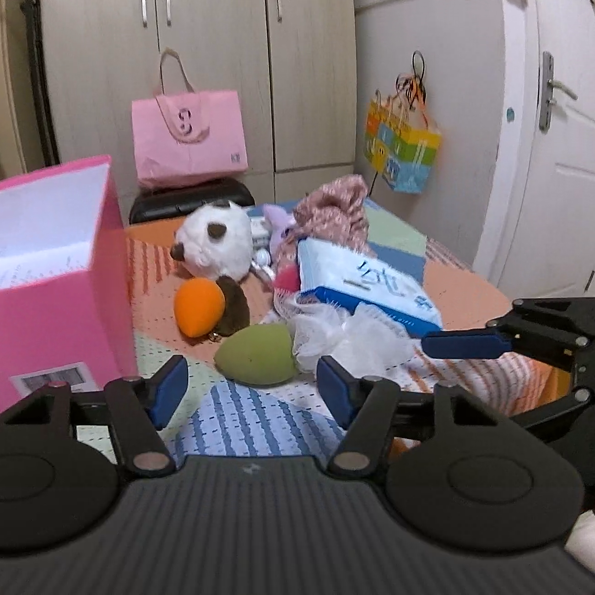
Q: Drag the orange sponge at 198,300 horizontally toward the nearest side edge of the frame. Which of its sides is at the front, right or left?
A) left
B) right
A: A)
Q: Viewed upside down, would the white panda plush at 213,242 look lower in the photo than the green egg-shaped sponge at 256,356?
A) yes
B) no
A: A)
